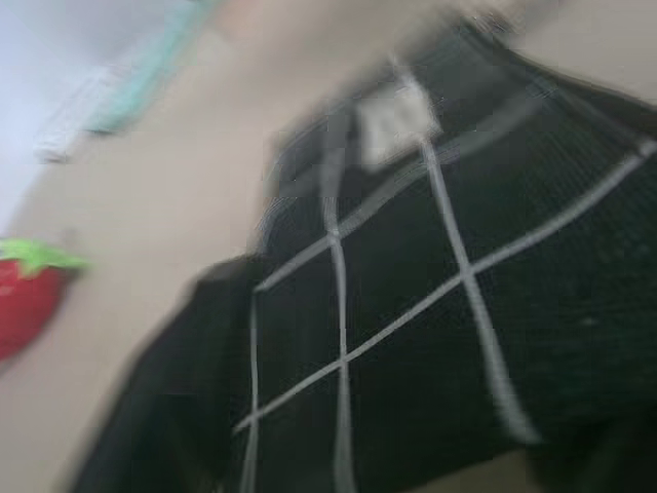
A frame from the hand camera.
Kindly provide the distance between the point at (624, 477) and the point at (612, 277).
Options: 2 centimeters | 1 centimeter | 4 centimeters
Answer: 4 centimeters
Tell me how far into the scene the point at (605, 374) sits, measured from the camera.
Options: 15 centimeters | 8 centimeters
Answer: 8 centimeters
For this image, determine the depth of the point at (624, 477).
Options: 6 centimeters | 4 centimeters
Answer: 6 centimeters
